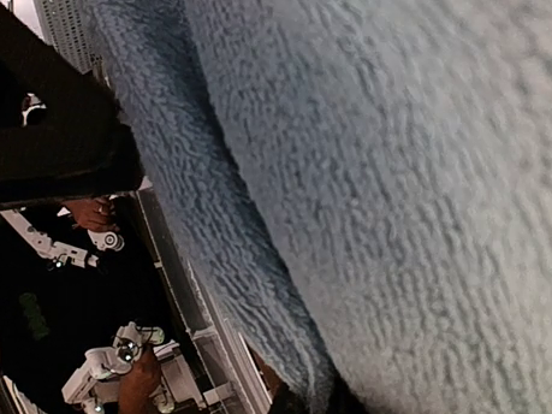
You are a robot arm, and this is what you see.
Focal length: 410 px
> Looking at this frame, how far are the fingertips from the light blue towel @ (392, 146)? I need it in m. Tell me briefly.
The gap from the gripper tips to the light blue towel @ (392, 146) is around 0.072 m.
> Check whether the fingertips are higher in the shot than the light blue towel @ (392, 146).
No.
